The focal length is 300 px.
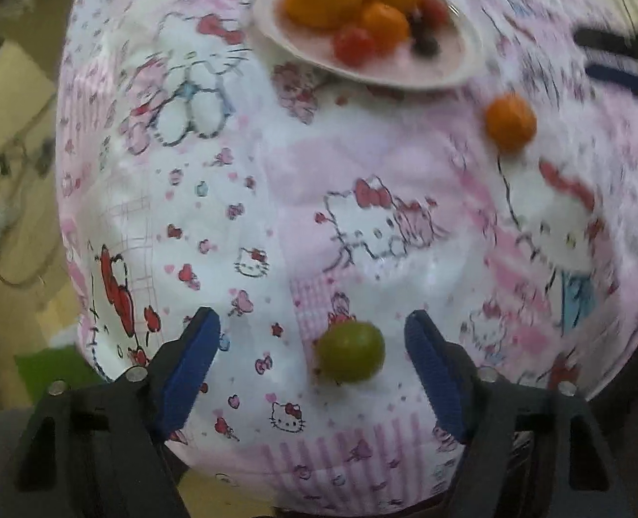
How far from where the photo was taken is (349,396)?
5.55 inches

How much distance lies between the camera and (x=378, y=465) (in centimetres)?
13.5

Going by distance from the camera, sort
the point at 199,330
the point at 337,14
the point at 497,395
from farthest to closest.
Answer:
1. the point at 337,14
2. the point at 199,330
3. the point at 497,395

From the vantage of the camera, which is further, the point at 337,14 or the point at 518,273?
the point at 337,14

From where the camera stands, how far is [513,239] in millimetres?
166

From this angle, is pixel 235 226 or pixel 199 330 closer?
pixel 199 330

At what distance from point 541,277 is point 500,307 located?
0.040 m

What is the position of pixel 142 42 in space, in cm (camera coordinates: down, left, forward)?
(-17.1, 14.3, 16.6)

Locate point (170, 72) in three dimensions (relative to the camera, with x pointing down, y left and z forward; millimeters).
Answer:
(-125, 101, 159)

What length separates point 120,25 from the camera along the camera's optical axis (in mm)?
180

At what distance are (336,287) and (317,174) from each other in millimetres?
67

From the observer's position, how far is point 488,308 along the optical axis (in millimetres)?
150

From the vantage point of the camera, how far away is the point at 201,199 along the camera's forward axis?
6.09 inches

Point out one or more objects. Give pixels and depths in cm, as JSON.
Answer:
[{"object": "round green fruit", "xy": [350, 351], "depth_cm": 12.9}]

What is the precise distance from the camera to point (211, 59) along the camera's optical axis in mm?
168

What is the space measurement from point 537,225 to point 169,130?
0.248 m

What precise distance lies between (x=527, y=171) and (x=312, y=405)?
217 millimetres

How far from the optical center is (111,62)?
183mm
